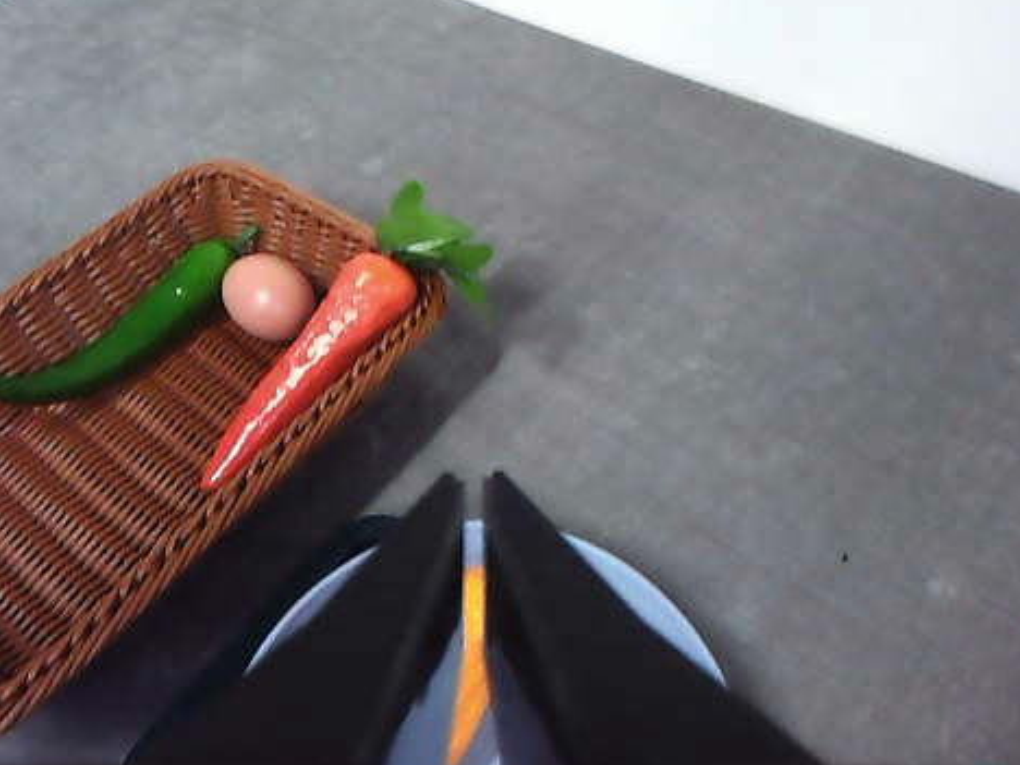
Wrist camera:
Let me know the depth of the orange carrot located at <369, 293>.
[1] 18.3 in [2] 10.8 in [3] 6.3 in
[1]
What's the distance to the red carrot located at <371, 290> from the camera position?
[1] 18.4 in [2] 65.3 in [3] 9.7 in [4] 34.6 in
[1]
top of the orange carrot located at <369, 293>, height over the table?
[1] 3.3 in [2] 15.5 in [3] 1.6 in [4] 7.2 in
[1]
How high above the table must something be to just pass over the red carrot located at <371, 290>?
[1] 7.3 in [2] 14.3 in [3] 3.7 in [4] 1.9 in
[3]
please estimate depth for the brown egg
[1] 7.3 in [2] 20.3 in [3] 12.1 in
[2]
